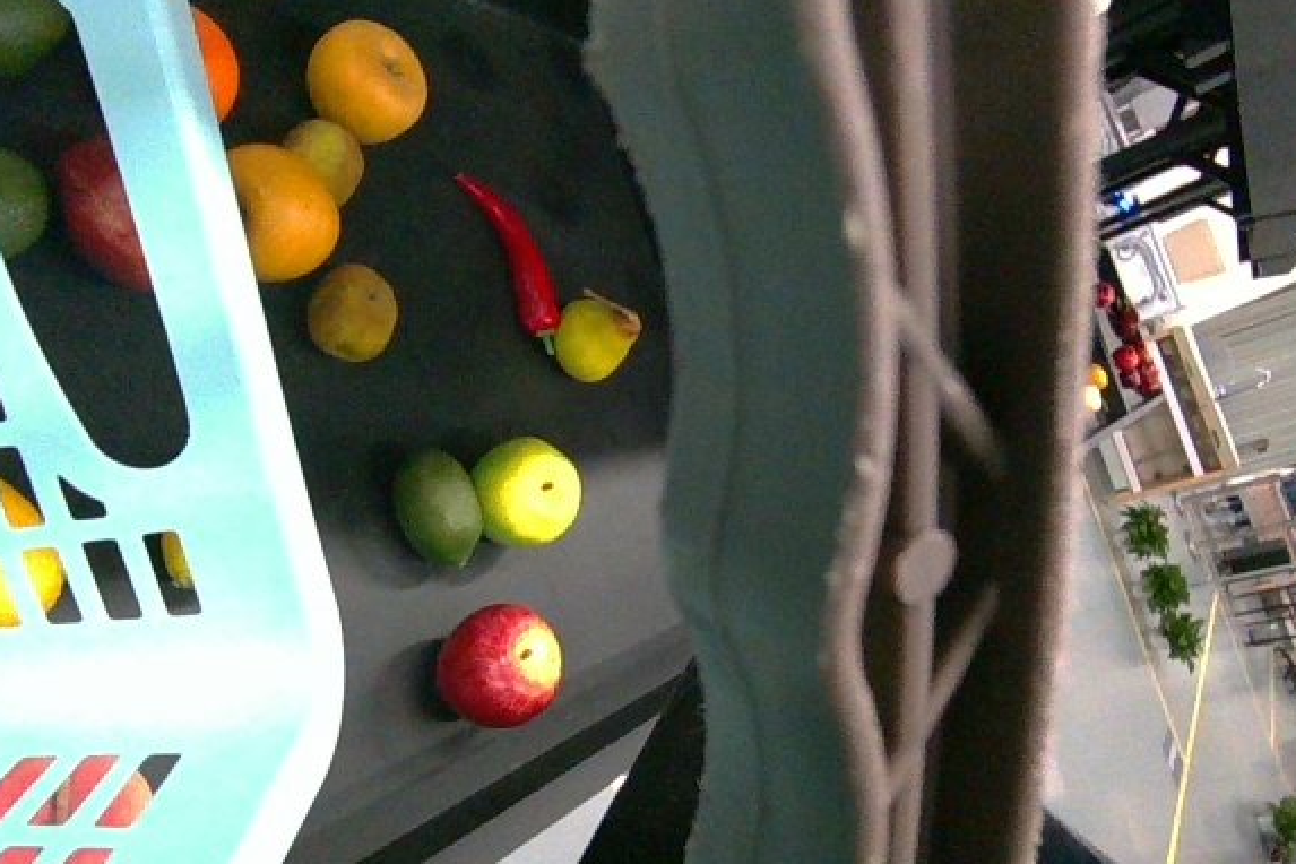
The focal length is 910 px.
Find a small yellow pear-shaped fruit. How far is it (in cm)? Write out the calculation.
Position in the image: (595, 335)
Endpoints: (574, 375), (612, 301)
Size in pixels = sqrt((612 - 574)^2 + (375 - 301)^2) = 83 px
Real size ≈ 6.8 cm
Distance = focal length * real size / size in pixels = 910 * 6.8 / 83 = 74.6 cm
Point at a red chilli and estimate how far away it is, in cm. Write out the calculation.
Position in the image: (534, 292)
Endpoints: (483, 184), (552, 334)
Size in pixels = sqrt((552 - 483)^2 + (334 - 184)^2) = 165 px
Real size ≈ 13.8 cm
Distance = focal length * real size / size in pixels = 910 * 13.8 / 165 = 76.1 cm
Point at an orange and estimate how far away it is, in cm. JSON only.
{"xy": [365, 71], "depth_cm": 61.3}
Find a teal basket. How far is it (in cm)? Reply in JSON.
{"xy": [204, 693], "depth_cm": 22.4}
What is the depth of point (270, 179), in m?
0.518
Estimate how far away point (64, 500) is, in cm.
23.2
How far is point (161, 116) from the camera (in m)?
0.184
